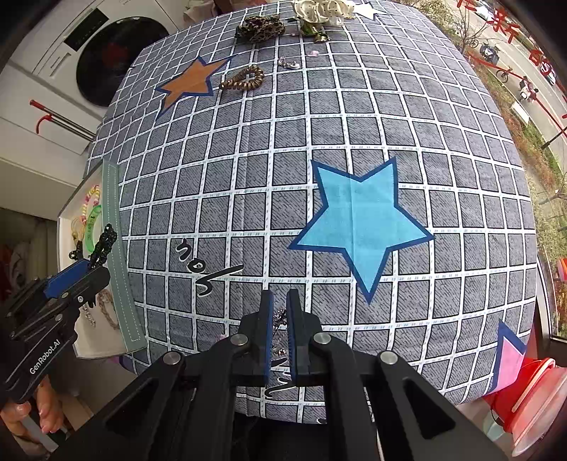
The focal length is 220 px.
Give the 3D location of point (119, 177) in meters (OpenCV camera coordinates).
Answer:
(-0.254, -0.103, 0.273)

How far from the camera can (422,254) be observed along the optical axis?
0.170m

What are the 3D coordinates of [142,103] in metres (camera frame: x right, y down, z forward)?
(-0.259, -0.266, 0.295)

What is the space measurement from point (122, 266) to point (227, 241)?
6.41 inches

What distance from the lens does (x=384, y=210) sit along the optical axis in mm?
184

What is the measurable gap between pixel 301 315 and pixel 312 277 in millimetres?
98

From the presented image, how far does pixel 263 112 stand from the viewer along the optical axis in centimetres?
22.5

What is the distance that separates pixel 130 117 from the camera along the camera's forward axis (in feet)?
0.961

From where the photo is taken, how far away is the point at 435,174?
174 millimetres

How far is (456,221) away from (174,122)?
0.379 meters

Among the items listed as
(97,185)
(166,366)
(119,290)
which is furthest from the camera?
(97,185)

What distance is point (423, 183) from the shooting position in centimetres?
17.6

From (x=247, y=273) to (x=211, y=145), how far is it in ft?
0.517

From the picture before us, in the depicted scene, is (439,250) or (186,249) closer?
(439,250)

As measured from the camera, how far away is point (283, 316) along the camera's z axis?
7.51 inches

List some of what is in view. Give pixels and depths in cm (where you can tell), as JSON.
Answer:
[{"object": "red container", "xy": [531, 390]}, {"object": "small dark dangling earring", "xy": [280, 323], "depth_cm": 19.1}, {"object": "clip", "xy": [102, 245], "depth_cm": 14.4}]

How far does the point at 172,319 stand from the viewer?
0.717 ft

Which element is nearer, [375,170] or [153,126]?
[375,170]
